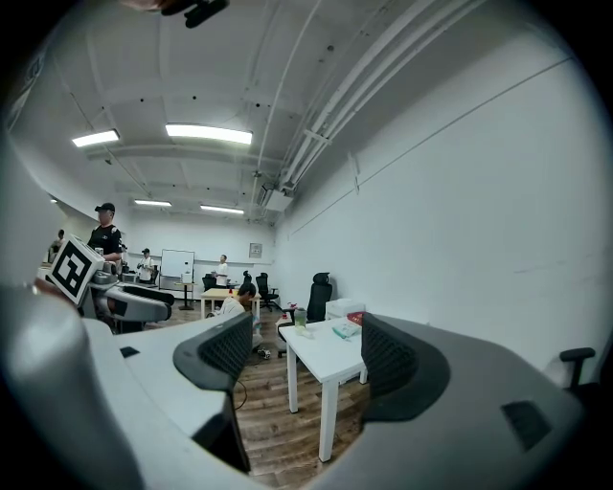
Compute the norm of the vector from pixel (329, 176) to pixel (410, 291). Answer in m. 2.16 m
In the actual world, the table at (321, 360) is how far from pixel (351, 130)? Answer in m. 2.72 m
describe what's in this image A fisheye wrist-cam view of a white-walled workspace with gripper fingers in front, tables, office chairs, a whiteboard and several people in the background.
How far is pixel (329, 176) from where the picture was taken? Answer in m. 2.41 m
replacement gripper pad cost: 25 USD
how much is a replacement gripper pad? 25 USD
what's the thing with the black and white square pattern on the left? It's a white panel or block with a printed fiducial-style marker on it.
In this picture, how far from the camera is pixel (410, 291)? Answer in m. 0.98 m
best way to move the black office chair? Hold the backrest and roll it slowly
